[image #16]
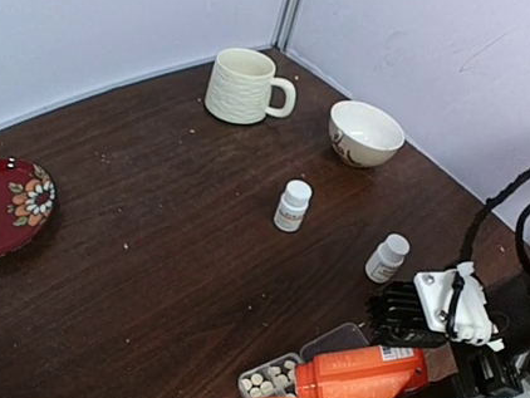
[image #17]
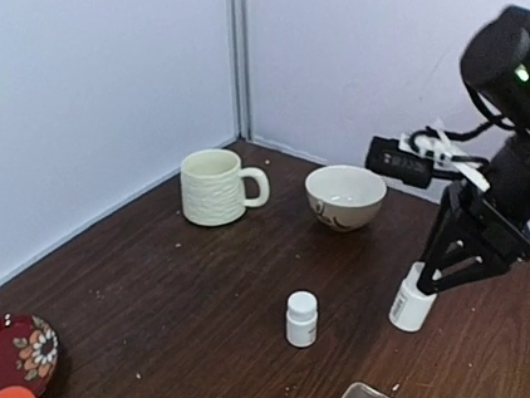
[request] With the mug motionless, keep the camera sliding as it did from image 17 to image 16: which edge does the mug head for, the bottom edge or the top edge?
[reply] The top edge.
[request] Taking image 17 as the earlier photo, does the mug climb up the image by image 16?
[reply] Yes.
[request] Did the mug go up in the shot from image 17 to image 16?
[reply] Yes.
